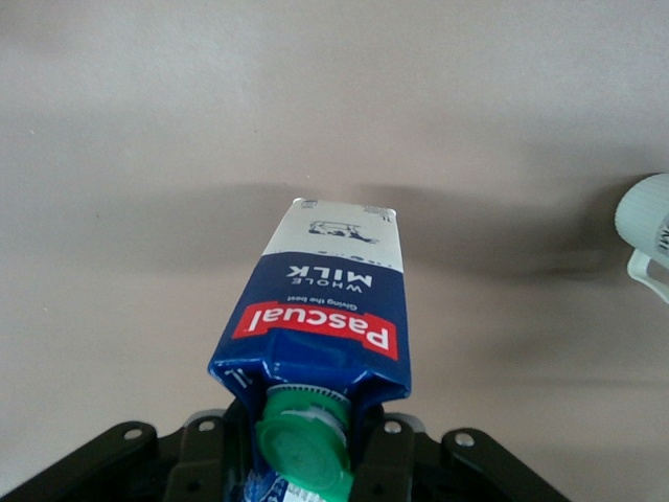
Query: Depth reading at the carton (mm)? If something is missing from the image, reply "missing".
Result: around 132 millimeters
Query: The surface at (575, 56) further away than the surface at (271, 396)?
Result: yes
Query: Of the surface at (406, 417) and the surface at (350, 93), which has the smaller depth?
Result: the surface at (406, 417)
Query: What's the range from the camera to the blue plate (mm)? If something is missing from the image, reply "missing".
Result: missing
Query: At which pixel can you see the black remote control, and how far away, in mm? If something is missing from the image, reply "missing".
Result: missing
